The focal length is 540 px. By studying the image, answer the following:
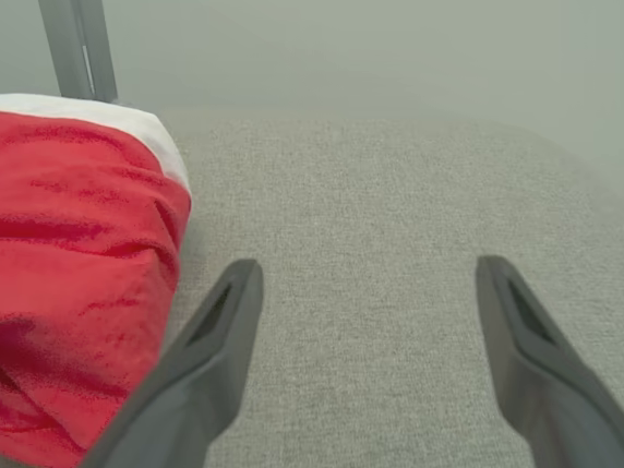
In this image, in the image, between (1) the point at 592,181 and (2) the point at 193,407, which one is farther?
(1) the point at 592,181

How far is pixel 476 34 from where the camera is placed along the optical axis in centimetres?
69.5

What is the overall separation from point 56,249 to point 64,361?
0.04 metres

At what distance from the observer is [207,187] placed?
0.33 metres

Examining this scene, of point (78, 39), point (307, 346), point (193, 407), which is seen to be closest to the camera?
point (193, 407)

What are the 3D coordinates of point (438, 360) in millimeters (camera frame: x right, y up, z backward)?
(55, -55, -230)

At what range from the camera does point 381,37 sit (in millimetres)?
688

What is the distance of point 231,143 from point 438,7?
0.43 metres

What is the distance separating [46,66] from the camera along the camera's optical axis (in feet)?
2.21

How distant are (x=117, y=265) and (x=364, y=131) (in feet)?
0.88

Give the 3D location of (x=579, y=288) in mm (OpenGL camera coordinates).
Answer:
(143, -29, -278)

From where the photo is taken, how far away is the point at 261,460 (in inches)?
7.48

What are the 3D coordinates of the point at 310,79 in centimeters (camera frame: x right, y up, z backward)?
(-0.1, 20.5, -70.9)

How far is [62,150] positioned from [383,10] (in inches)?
21.56

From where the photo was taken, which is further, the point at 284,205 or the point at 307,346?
the point at 284,205

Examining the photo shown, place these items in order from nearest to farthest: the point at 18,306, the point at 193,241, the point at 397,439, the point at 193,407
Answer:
1. the point at 193,407
2. the point at 18,306
3. the point at 397,439
4. the point at 193,241

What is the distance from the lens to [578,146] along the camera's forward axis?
2.645 feet

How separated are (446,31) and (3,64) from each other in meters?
0.55

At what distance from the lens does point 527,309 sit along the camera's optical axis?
0.09m

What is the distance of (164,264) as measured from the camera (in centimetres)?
21.5

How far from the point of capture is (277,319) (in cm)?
24.2

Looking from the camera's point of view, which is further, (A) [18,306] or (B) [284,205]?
(B) [284,205]

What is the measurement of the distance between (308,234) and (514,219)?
5.20 inches
